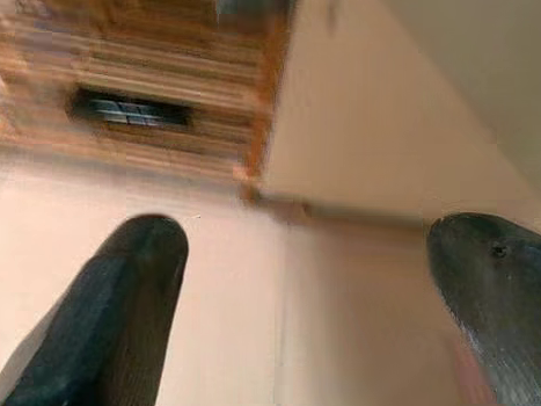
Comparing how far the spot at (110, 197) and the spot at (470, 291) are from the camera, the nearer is the spot at (470, 291).
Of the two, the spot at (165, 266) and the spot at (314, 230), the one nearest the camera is the spot at (165, 266).
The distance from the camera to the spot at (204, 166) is 92.4 centimetres.
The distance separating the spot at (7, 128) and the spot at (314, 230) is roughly 63.3 centimetres.
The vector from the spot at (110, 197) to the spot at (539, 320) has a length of 88.5 centimetres.
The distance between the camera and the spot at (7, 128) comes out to 91.4 centimetres.
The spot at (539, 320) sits 6.7 centimetres from the camera.
